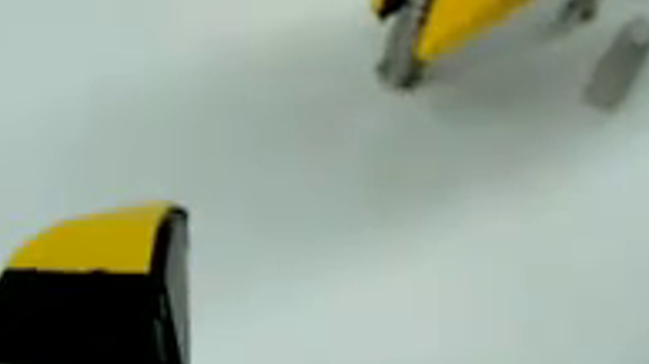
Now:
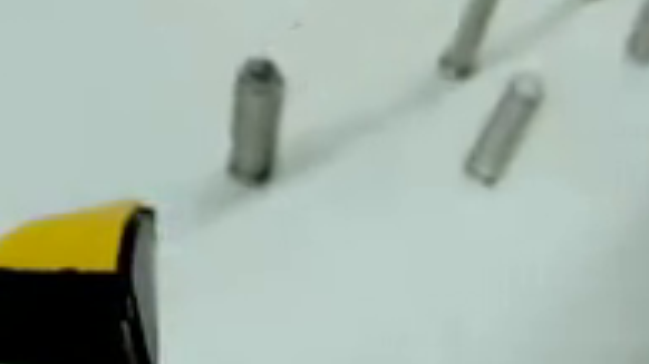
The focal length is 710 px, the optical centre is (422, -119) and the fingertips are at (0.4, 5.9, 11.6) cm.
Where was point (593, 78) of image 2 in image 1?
out of view
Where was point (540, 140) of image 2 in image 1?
[647, 86]
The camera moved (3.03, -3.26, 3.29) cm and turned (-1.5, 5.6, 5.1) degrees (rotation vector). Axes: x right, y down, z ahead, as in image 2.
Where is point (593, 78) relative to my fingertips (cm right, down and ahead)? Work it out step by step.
Same point in image 1: out of view, so can't triangulate
Depth ≈ 31.0 cm
Right of the camera ≈ 7.8 cm
Down from the camera ≈ 9.0 cm
Offset = (right, down, depth) − fingertips = (7.8, 9.0, 31.0) − (0.4, 5.9, 11.6) = (7.4, 3.1, 19.4) cm
If I closed now, would that point be between the fingertips? no
